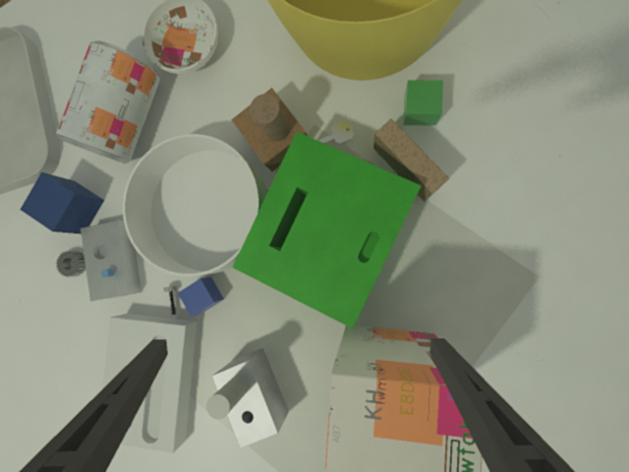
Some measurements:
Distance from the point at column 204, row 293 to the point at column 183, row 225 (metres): 0.088
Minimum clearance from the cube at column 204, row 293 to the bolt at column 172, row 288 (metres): 0.013
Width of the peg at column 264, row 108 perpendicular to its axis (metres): 0.027
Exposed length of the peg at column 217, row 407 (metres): 0.055
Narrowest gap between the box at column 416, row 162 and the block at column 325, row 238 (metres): 0.006
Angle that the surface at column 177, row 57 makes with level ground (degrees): 1
